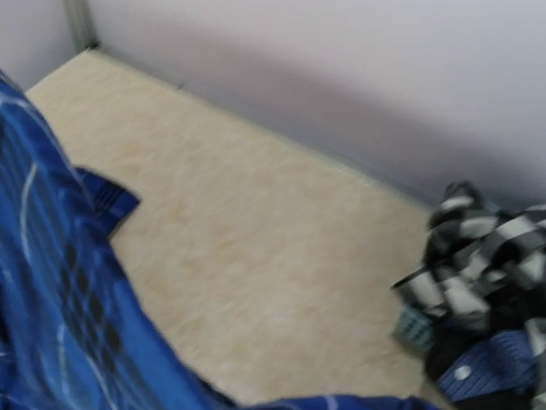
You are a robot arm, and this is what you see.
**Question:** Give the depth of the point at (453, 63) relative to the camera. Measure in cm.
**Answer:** 54.4

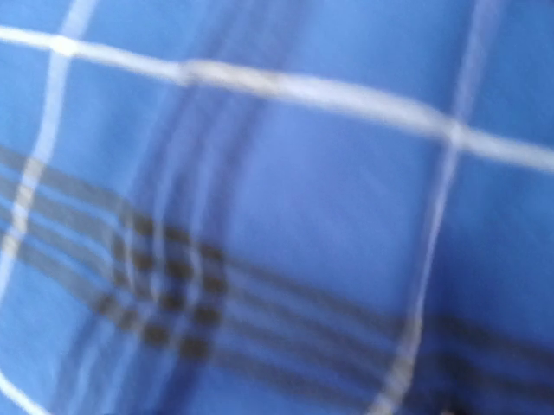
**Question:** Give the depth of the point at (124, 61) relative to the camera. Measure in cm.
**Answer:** 11.6

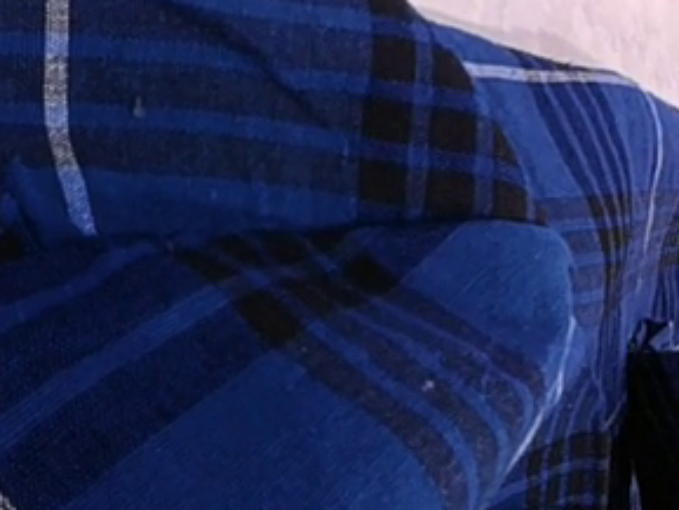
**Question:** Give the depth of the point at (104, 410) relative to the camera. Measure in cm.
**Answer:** 8.8

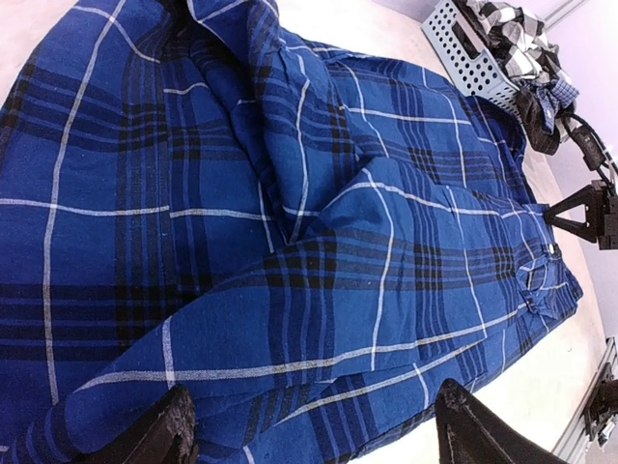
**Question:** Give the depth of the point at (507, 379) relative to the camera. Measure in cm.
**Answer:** 28.9

